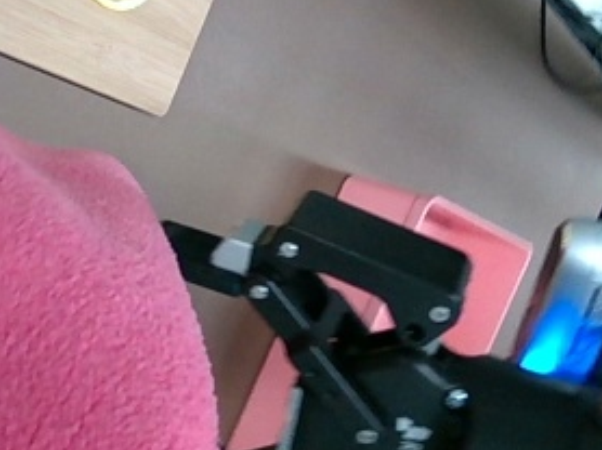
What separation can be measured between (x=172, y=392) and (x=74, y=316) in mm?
24

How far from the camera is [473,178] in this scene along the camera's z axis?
3.331ft

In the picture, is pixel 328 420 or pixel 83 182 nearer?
pixel 83 182

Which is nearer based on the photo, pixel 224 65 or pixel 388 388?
pixel 388 388

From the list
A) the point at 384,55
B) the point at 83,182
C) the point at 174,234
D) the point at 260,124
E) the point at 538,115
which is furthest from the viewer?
the point at 538,115

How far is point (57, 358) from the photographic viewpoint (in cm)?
13.9

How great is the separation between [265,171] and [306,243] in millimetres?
474

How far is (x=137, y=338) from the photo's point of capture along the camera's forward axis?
143 millimetres

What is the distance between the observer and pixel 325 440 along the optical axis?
27.7 cm

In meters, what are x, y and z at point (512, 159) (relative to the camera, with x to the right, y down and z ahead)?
(0.265, -0.084, 1.076)

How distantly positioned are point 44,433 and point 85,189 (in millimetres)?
61

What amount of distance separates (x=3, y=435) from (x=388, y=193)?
0.74 metres

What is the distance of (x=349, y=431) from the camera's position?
0.903 feet

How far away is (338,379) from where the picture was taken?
0.893 feet

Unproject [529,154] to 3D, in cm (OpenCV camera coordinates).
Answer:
(29.5, -9.2, 110.7)

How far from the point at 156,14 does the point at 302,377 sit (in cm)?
38.4

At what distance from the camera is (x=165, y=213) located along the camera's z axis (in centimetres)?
66.5

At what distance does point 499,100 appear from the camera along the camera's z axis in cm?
100.0

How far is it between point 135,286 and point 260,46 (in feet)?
1.81

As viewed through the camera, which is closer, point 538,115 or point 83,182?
point 83,182

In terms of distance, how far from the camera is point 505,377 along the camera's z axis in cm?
28.5

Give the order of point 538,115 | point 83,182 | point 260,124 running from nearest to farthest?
point 83,182
point 260,124
point 538,115

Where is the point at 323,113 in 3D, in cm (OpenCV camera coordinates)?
(2.0, -10.3, 77.0)
